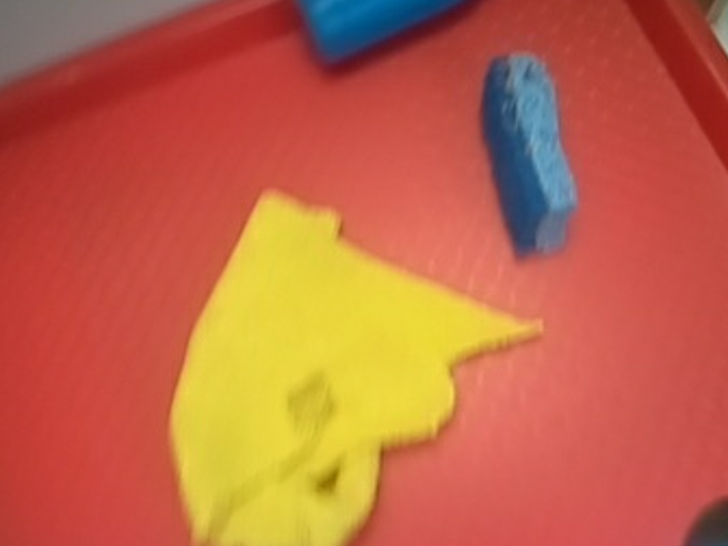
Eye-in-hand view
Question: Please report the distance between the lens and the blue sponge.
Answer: About 10.1 inches.

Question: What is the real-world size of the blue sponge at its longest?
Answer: About 3.0 inches.

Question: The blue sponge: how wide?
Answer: About 1.1 inches.

